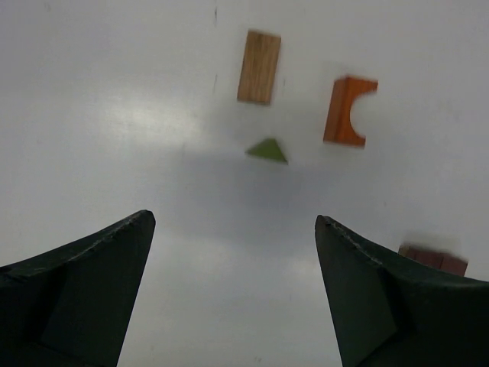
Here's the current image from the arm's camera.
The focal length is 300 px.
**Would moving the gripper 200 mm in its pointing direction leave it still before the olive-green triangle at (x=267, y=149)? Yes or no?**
no

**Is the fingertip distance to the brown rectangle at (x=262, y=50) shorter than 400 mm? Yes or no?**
yes

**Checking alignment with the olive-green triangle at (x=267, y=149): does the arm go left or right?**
Confirmed: right.

